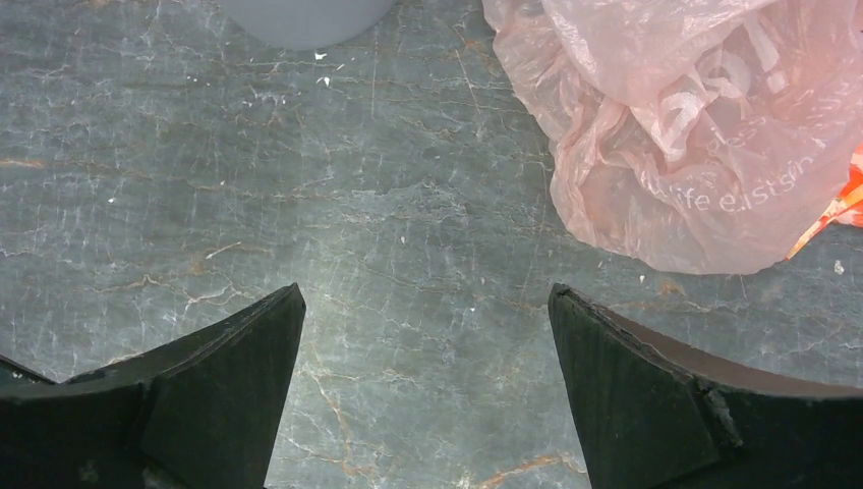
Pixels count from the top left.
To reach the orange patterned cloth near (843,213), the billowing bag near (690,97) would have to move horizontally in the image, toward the right.
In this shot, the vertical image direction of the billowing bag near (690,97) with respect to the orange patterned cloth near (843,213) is up.
